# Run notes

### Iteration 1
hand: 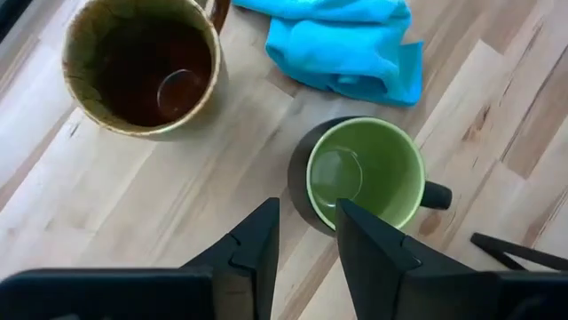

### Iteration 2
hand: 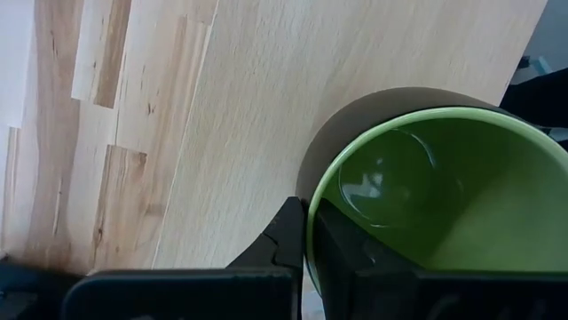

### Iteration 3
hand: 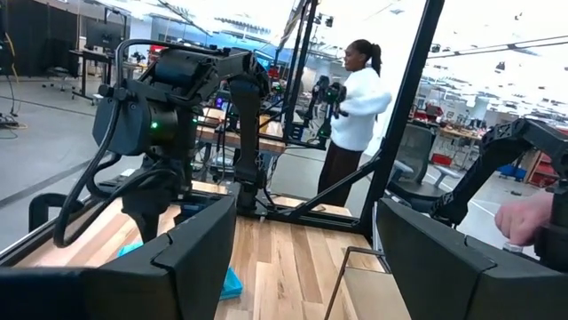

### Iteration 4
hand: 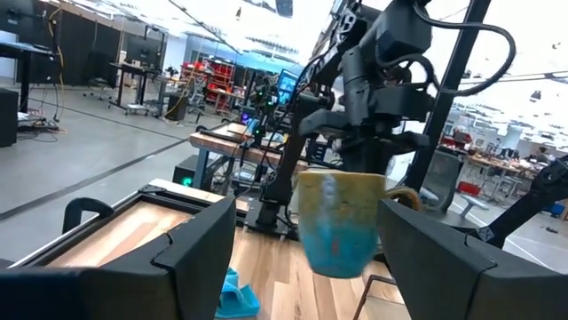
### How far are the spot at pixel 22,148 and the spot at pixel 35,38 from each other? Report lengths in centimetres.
The vector from the spot at pixel 22,148 to the spot at pixel 35,38 has a length of 143 centimeters.

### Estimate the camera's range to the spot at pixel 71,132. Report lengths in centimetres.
From where the picture was taken, the spot at pixel 71,132 is about 381 centimeters away.

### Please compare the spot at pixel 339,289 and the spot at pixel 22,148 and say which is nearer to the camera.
Between the spot at pixel 339,289 and the spot at pixel 22,148, the one more in the foreground is the spot at pixel 339,289.

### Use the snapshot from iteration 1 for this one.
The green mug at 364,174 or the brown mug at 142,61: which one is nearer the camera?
Looking at the green mug at 364,174 and the brown mug at 142,61, what sits nearer the lens is the brown mug.

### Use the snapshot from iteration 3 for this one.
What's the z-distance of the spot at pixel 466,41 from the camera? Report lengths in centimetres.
The camera sees the spot at pixel 466,41 at a depth of 443 centimeters.

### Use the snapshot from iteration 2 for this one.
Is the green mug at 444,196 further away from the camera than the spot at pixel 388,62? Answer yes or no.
no

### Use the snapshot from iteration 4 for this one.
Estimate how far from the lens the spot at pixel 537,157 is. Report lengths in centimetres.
From where the picture was taken, the spot at pixel 537,157 is about 440 centimeters away.

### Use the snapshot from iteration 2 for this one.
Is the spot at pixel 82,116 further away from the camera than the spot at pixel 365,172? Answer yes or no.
yes

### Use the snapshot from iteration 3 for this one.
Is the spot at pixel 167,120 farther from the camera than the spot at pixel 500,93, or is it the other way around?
Of the spot at pixel 167,120 and the spot at pixel 500,93, the one farther from the camera is the spot at pixel 500,93.

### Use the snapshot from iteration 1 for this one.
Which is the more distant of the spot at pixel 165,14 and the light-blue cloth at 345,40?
Between the spot at pixel 165,14 and the light-blue cloth at 345,40, the object deeper in the scene is the light-blue cloth at 345,40.

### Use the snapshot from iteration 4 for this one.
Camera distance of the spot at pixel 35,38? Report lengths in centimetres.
The camera sees the spot at pixel 35,38 at a depth of 341 centimeters.

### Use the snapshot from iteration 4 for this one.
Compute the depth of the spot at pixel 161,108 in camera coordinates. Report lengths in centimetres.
The z-distance from the camera to the spot at pixel 161,108 is 546 centimeters.

